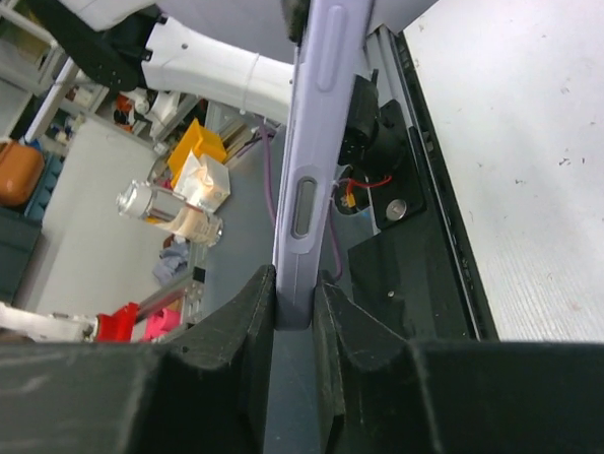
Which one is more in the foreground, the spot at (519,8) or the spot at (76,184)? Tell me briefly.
the spot at (519,8)
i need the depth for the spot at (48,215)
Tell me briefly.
About 88.8 inches.
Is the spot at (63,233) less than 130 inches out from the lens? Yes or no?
yes
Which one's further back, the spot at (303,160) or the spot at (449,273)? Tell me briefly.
My answer is the spot at (449,273).
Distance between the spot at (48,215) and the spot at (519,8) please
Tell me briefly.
Roughly 97.3 inches.
